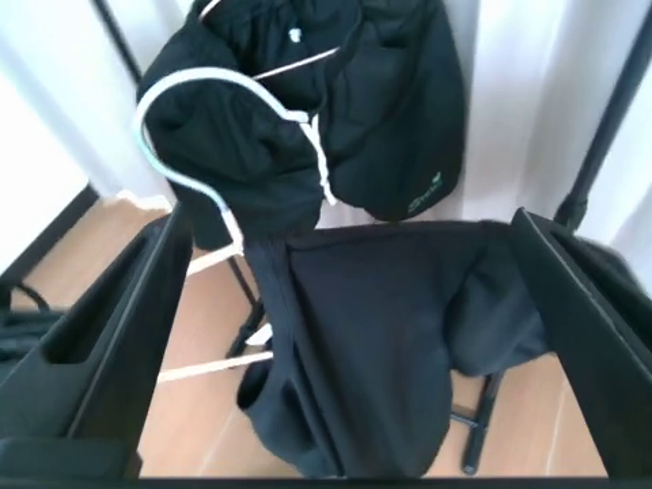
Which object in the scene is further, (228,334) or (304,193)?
(228,334)

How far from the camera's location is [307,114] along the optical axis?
562mm

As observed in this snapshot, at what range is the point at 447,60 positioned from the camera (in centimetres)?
63.4

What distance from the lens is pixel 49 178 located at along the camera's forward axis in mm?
1581

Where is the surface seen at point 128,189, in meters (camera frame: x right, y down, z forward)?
(-0.787, -0.218, 1.702)

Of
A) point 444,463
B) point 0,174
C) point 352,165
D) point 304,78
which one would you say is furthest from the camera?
point 0,174

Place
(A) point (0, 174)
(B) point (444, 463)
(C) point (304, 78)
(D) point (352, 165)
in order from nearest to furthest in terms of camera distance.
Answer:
(C) point (304, 78)
(D) point (352, 165)
(B) point (444, 463)
(A) point (0, 174)

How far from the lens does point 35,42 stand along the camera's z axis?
114.3 cm

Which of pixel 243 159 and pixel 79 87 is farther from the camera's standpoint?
pixel 79 87

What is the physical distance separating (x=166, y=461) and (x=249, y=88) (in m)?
1.110

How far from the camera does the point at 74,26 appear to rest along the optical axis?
1.009 meters

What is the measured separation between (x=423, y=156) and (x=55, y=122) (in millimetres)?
1393

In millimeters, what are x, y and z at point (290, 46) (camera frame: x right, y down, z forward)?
(-49, -265, 579)

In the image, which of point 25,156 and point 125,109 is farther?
point 25,156

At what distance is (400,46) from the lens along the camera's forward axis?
595 mm

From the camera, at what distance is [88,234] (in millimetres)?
1731

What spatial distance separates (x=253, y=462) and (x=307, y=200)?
0.851 meters

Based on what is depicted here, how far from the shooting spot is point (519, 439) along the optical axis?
113.1 centimetres

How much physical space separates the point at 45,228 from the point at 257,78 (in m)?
1.463

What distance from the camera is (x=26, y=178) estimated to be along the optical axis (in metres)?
1.509

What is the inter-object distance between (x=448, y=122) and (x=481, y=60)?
102 millimetres

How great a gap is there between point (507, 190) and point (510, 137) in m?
0.146

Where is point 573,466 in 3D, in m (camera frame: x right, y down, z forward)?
(0.607, 0.545, 1.066)
